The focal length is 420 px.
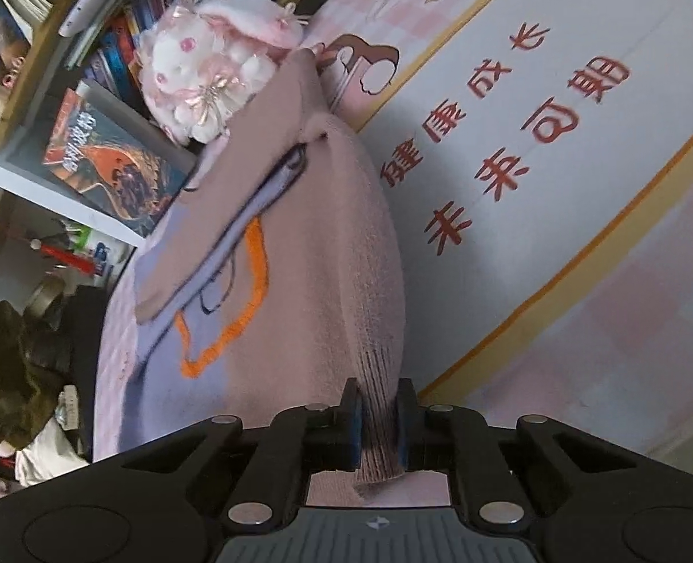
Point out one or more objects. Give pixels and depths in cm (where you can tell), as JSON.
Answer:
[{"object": "sweater", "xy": [320, 272]}, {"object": "book", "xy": [104, 158], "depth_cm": 54.1}]

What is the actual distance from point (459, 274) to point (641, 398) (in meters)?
0.097

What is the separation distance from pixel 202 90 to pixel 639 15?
0.478 meters

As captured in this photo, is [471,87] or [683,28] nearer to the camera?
[683,28]

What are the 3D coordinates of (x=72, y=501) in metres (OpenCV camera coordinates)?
(-0.045, 0.035, 0.052)

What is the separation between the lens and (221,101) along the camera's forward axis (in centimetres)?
49.1

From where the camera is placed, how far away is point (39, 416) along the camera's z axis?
61.5 cm

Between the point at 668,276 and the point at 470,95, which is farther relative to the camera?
the point at 470,95

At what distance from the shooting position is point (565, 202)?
0.157 m

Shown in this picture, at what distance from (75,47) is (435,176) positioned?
0.605 meters

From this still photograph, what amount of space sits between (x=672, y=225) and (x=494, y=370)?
8.9 centimetres

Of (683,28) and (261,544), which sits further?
(683,28)

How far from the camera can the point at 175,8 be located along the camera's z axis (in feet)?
1.388

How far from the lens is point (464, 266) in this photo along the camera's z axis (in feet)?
0.607

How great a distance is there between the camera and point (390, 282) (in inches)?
6.01

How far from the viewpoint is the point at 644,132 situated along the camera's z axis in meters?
0.137

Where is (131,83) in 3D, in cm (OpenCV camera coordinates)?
(-34.6, -31.4, 56.7)

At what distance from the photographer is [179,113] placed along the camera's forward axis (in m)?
0.519
